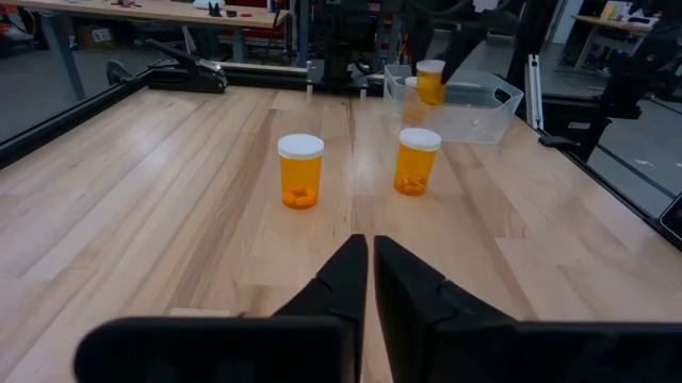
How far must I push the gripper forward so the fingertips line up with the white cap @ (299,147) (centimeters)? roughly 23.9 cm
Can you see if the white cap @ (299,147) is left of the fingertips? yep
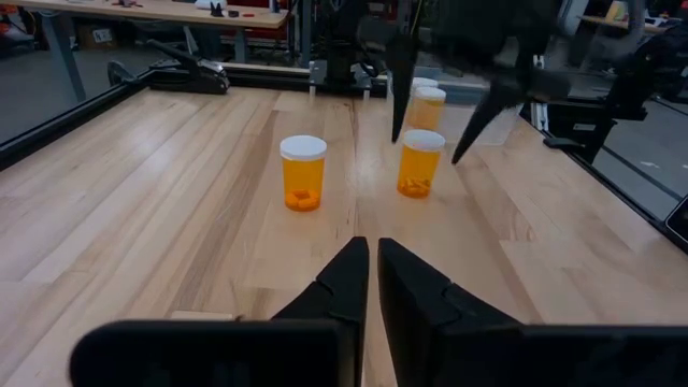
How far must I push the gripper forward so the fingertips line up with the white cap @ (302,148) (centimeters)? roughly 23.9 cm
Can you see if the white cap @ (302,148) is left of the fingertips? yep
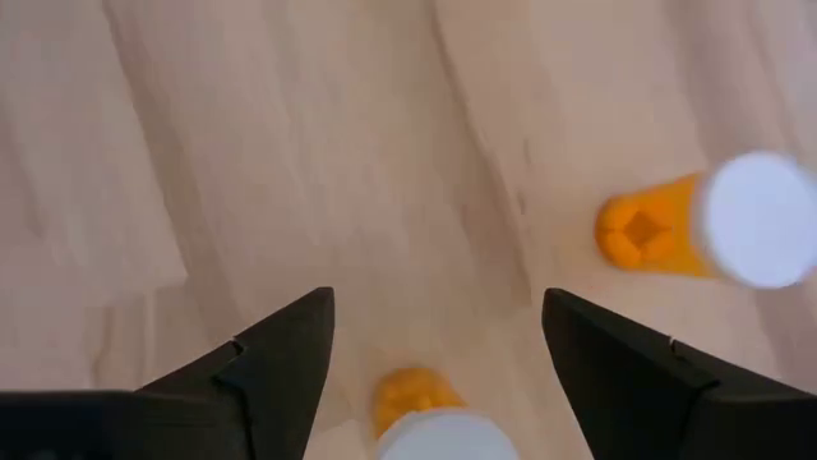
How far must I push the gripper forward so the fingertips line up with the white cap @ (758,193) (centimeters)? roughly 3.5 cm
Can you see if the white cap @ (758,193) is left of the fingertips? nope
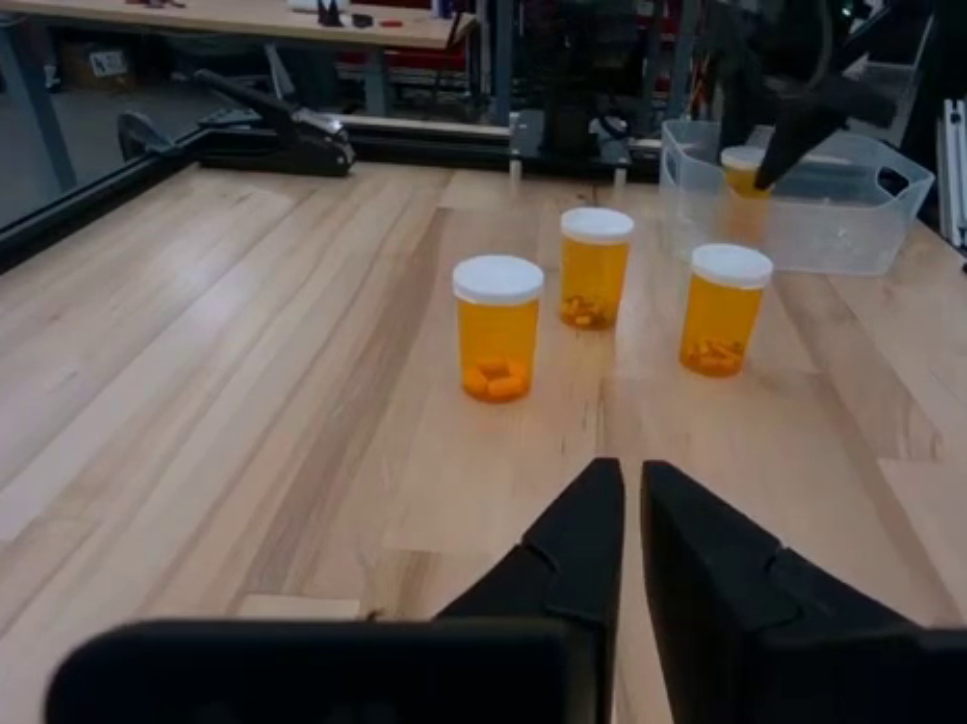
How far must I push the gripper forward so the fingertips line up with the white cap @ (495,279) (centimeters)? roughly 24.2 cm
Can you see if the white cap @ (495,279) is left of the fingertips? yep
